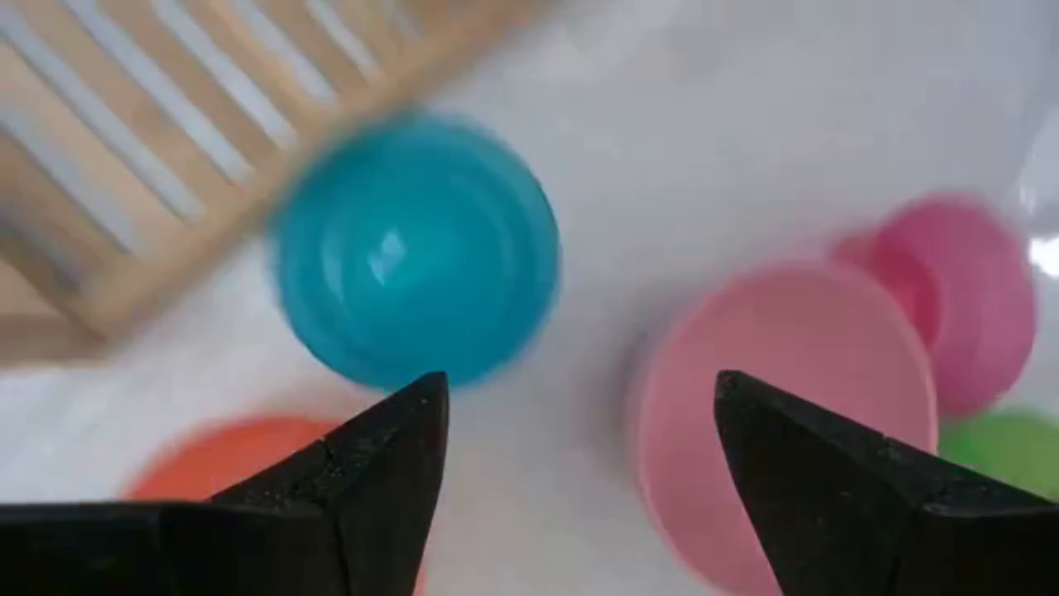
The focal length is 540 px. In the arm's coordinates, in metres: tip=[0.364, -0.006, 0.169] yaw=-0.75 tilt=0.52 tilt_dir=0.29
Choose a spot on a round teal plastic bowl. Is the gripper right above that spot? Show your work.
Round teal plastic bowl: pixel (414, 249)
Where the gripper would land: (473, 372)
Error right in the image ≈ -0.026 m
Error up in the image ≈ 0.060 m
Image right, in the arm's axes = (cos(yaw), sin(yaw)) = (cos(-0.75), sin(-0.75)) = (0.732, -0.682)
Image up, in the arm's axes = (-sin(yaw), cos(yaw)) = (0.682, 0.732)
Move = error right * image right + error up * image up = -0.026 * (0.732, -0.682) + 0.060 * (0.682, 0.732) = (0.022, 0.062) m
New position = tip + move = (0.364, -0.006) + (0.022, 0.062) = (0.386, 0.056) m
Length of the move = sqrt(0.022^2 + 0.062^2) = 0.066 m
Lined up (within 0.02 m)? 0.066 >= 0.02, so no
